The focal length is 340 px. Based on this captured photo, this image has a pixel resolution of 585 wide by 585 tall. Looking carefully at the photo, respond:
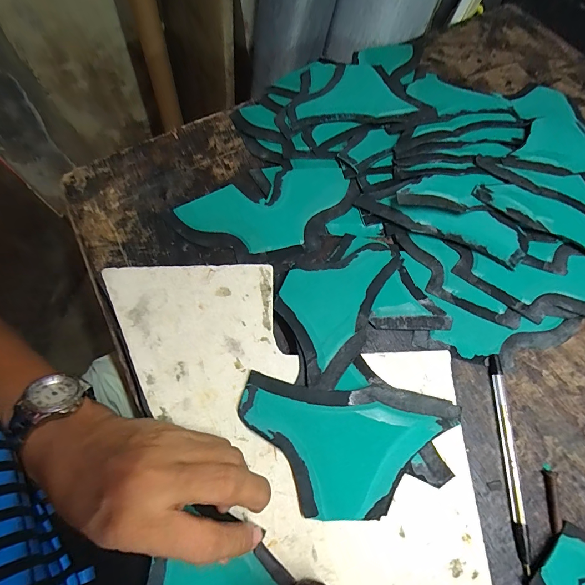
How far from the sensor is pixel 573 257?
1.008 ft

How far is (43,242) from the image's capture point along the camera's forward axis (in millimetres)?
958

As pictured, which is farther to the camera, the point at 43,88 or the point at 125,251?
the point at 43,88

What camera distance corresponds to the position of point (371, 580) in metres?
0.210

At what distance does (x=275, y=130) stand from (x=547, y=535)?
41.5cm

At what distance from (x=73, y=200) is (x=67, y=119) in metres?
0.632

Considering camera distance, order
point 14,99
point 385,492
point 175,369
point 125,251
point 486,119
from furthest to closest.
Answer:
point 14,99
point 486,119
point 125,251
point 175,369
point 385,492

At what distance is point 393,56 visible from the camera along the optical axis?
411 mm

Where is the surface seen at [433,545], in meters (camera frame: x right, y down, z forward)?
(0.089, 0.160, 0.217)

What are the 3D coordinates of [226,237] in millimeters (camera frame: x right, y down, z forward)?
(-63, -53, 327)

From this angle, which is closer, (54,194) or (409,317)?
(409,317)

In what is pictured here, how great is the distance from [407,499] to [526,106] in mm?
418

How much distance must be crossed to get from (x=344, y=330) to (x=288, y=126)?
23.4 cm

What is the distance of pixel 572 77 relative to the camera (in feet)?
1.337

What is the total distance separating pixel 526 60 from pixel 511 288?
0.320m

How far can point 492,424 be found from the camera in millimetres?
264

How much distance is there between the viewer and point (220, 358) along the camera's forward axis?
0.262 metres

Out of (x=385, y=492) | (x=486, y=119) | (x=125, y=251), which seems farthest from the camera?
(x=486, y=119)

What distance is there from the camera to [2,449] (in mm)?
185

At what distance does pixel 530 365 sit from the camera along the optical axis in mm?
281

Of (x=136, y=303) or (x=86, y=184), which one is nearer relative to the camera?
(x=136, y=303)

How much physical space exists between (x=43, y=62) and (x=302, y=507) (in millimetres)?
865

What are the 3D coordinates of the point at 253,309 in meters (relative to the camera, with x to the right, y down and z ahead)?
(-0.032, 0.014, 0.277)
